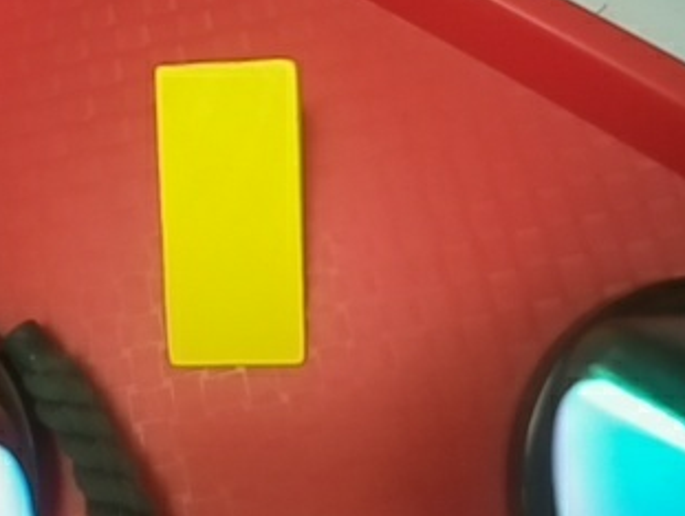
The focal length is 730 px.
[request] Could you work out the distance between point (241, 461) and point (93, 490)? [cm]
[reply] 3 cm
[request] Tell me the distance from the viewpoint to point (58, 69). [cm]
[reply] 18 cm
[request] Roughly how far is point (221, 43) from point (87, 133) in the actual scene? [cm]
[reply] 4 cm
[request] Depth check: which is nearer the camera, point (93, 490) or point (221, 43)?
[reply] point (93, 490)
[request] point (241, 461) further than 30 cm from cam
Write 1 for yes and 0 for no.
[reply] 0
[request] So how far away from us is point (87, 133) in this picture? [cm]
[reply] 18 cm
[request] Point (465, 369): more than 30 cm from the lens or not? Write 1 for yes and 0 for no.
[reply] 0
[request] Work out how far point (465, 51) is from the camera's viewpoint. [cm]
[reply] 18 cm
